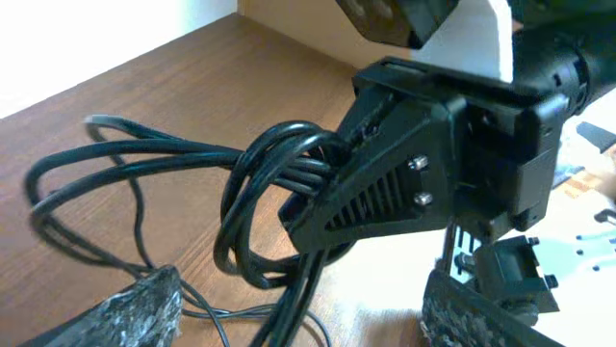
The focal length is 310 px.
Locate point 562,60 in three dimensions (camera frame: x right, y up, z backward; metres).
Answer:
(0.120, 0.054, -0.147)

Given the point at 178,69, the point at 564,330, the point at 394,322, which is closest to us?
the point at 394,322

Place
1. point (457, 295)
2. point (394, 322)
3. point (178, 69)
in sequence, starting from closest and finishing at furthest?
1. point (457, 295)
2. point (394, 322)
3. point (178, 69)

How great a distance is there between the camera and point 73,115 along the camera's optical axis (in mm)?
541

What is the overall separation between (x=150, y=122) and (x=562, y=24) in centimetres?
58.9

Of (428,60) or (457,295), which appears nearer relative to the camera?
(457,295)

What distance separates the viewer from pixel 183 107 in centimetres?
61.9

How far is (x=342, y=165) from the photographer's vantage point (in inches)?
5.42

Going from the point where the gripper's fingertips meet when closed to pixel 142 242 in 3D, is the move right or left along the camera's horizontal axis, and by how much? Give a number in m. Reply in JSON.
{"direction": "left", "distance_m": 0.227}

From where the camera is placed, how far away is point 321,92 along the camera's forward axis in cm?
77.2

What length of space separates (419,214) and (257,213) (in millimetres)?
380

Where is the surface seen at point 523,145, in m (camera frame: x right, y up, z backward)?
(0.082, 0.011, -0.119)

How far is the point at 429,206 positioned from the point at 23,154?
23.18 inches

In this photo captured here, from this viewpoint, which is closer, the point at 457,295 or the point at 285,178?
the point at 457,295

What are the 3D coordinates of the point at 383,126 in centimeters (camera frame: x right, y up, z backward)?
(3.2, 2.0, -13.4)

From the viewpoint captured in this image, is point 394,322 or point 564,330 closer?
point 394,322

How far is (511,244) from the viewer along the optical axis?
0.361 metres

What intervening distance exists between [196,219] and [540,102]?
448mm

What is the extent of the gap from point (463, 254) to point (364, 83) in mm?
432

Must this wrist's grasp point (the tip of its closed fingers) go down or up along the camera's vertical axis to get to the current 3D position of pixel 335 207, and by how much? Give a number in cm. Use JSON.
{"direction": "up", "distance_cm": 1.9}

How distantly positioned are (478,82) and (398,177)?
5.1cm

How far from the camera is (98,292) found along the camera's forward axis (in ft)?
1.229

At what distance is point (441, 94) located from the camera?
5.10 inches

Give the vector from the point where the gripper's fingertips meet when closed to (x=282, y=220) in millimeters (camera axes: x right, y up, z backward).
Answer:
(-11, 13, -48)

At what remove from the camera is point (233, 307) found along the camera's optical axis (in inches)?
15.76

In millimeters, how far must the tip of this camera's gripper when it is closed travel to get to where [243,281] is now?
360

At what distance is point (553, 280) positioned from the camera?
31.9 centimetres
